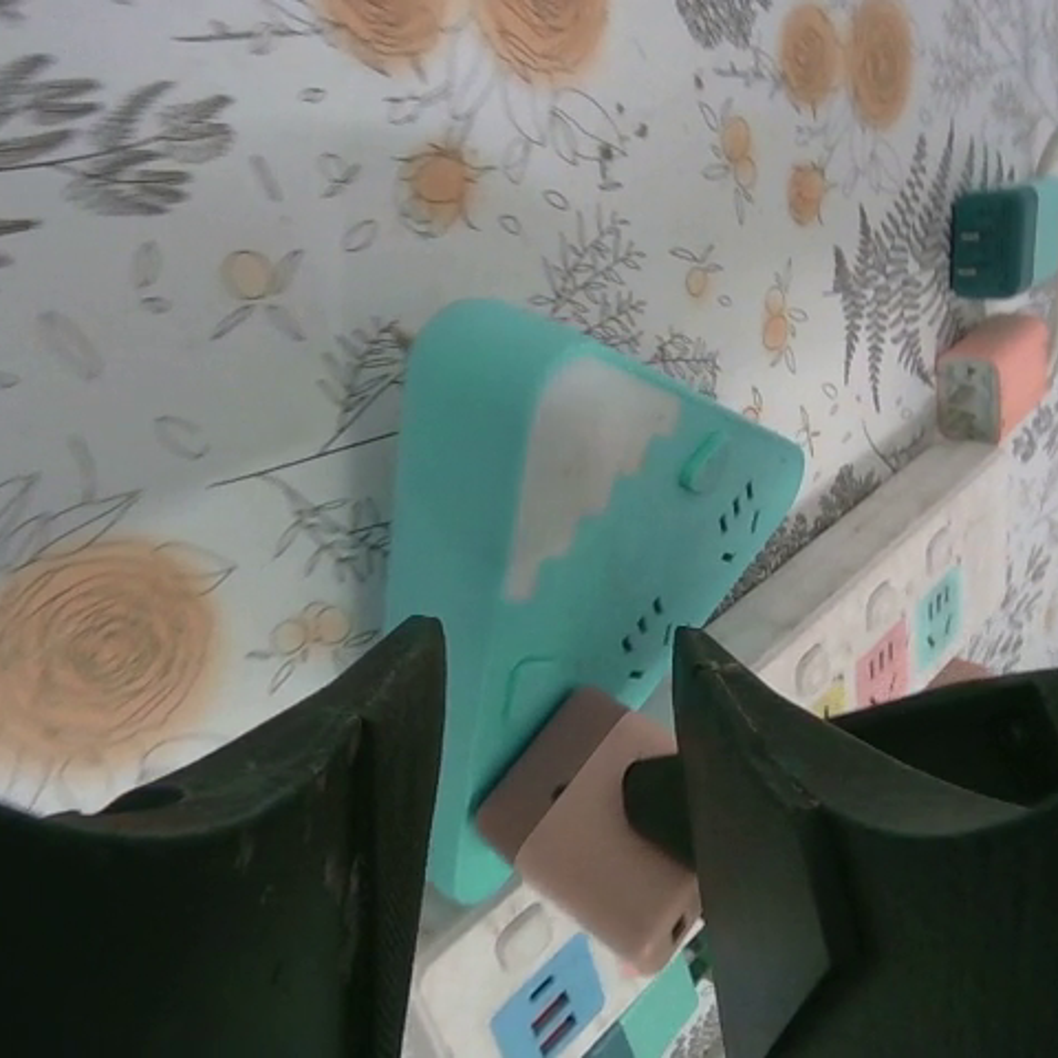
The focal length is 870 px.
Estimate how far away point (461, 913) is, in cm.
20.2
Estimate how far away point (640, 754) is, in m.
0.17
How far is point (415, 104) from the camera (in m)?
0.18
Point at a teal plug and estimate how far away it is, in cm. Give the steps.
Location: (1006, 230)
Edges: (1008, 188), (1008, 296)
Apparent span = 296 - 188 = 108 px
Actual span ≈ 4.0 cm
Depth = focal length · actual span / apparent span = 870 · 4.0 / 108 = 32.2 cm
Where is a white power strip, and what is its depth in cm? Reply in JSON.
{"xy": [854, 627], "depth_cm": 29.4}
